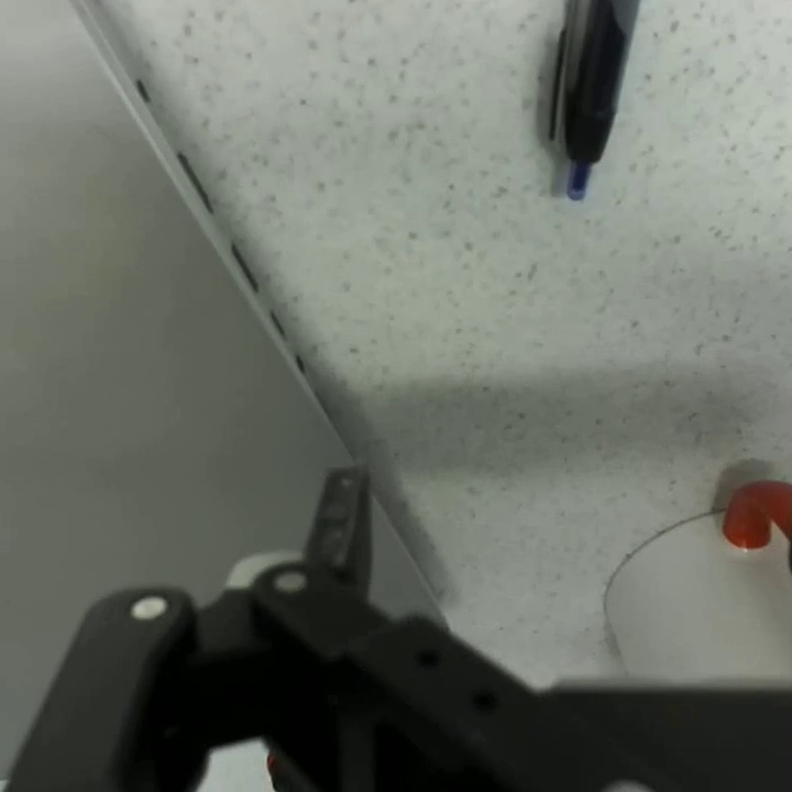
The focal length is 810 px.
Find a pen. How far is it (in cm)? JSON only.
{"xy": [596, 87], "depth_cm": 17.2}
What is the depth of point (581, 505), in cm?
27.3
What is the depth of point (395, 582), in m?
0.258
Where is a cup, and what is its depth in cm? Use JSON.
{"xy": [716, 606], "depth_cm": 25.7}
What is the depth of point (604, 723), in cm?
8.9
